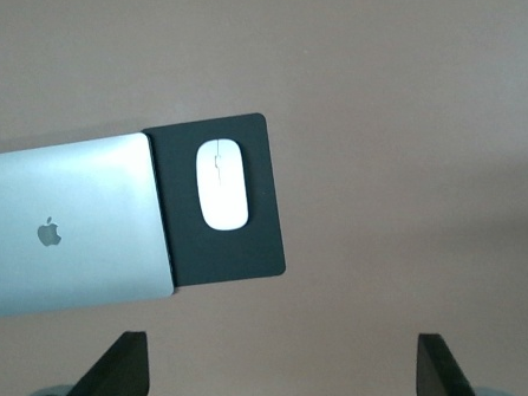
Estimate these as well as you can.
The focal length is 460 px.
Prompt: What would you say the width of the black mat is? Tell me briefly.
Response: I'd estimate 14.7 cm.

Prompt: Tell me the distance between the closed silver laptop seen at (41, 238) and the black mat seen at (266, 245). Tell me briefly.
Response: 29.2 cm

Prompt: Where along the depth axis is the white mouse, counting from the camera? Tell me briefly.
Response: It's roughly 57.4 cm from the lens.

